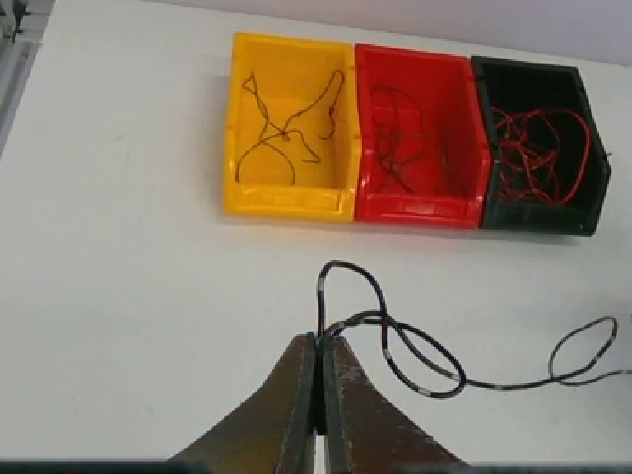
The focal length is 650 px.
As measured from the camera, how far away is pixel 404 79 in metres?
0.675

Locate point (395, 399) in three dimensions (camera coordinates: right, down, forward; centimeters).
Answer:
(6.7, 13.6, 53.4)

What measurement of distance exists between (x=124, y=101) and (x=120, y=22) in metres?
0.119

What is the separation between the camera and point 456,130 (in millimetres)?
656

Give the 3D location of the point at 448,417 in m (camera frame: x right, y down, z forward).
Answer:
(0.111, 0.151, 0.532)

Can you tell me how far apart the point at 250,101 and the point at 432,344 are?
0.314 metres

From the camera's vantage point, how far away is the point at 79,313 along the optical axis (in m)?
0.539

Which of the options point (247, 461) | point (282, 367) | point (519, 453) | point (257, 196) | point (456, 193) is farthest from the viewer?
point (456, 193)

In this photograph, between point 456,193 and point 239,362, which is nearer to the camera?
point 239,362

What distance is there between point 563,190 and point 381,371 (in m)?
0.275

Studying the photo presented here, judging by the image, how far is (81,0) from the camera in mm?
743

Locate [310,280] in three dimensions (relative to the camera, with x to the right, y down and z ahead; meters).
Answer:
(-0.005, 0.040, 0.585)

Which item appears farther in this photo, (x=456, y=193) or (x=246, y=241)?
(x=456, y=193)

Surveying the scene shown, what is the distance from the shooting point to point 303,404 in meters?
0.100

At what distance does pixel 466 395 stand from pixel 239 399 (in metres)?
0.193

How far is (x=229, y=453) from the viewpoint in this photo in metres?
0.079

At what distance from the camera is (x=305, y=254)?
1.967ft

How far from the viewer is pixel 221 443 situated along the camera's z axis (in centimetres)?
8.3

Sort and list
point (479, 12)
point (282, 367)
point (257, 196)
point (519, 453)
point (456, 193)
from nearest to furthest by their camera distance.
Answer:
point (282, 367)
point (519, 453)
point (257, 196)
point (456, 193)
point (479, 12)

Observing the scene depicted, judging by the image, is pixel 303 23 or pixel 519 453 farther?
pixel 303 23

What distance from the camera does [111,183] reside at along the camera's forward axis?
0.613m

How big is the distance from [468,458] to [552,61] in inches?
20.33

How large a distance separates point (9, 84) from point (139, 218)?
0.241 m
